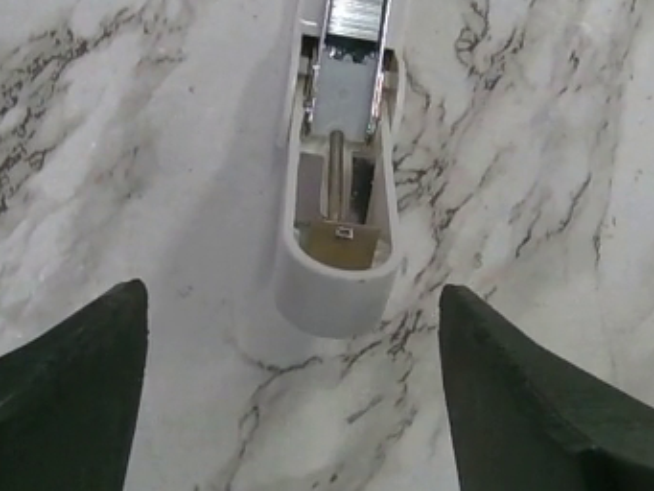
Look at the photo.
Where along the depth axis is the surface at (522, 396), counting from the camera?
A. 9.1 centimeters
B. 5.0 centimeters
A
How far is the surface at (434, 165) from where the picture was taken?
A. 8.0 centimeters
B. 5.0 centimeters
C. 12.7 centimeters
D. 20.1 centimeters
D
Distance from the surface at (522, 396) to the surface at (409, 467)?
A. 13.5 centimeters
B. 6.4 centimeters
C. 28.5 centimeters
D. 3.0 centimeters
A
